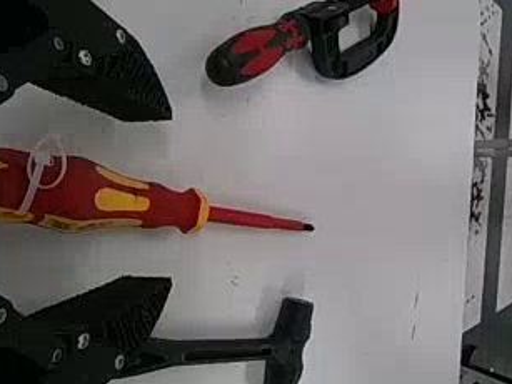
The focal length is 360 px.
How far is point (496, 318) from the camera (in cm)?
284.5
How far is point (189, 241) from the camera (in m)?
0.217
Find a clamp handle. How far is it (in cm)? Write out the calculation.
Pixel: (252, 52)
Edge pixels: (247, 31), (267, 69)
Size in pixels = sqrt((267 - 247)^2 + (69 - 31)^2) = 43 px
Real size: about 2.3 cm
Distance from the camera = focal length * real size / size in pixels = 360 * 2.3 / 43 = 19.3 cm
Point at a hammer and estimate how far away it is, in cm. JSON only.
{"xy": [164, 354], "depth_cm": 19.3}
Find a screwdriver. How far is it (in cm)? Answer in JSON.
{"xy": [95, 199], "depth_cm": 15.5}
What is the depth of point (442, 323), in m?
0.462
